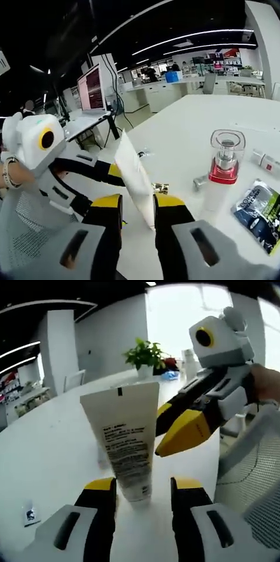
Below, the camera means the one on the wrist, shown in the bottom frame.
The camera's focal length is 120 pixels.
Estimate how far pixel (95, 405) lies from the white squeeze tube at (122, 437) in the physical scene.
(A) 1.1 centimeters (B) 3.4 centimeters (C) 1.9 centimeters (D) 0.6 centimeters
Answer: (B)
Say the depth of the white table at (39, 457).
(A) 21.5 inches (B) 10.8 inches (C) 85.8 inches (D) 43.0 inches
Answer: (B)
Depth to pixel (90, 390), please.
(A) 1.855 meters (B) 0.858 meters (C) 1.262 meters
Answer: (B)
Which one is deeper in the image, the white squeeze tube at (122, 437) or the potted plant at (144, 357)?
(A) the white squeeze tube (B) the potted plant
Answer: (B)
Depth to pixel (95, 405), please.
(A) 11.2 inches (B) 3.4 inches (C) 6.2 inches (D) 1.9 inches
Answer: (B)
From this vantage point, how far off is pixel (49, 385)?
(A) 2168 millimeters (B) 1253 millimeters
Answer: (A)
